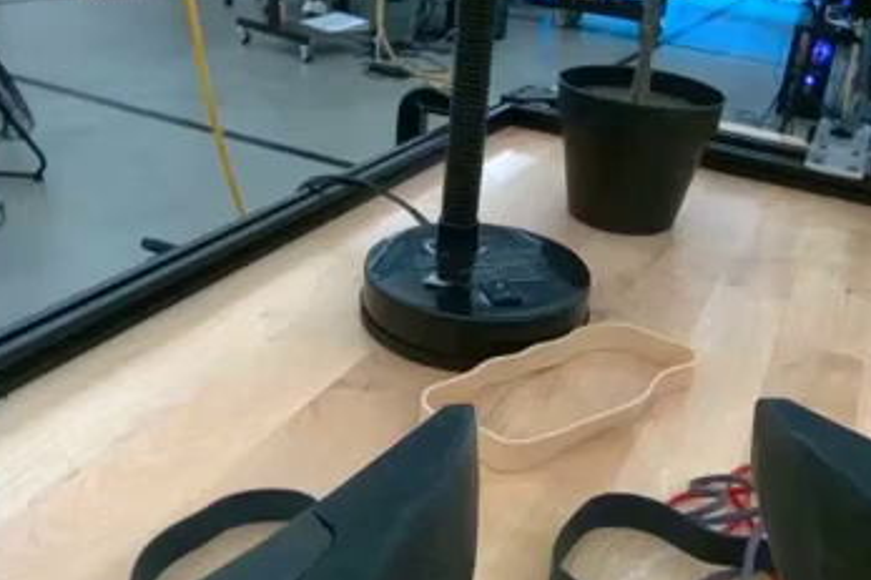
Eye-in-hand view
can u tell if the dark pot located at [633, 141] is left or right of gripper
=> right
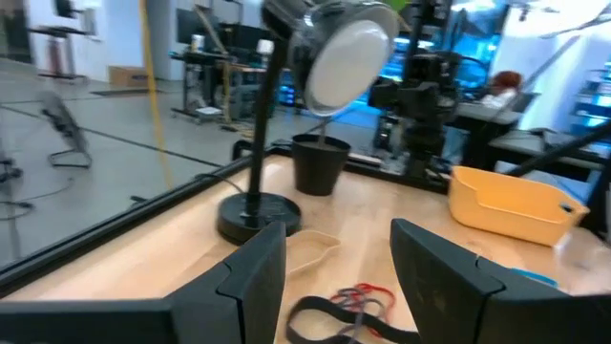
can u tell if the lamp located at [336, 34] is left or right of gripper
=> right
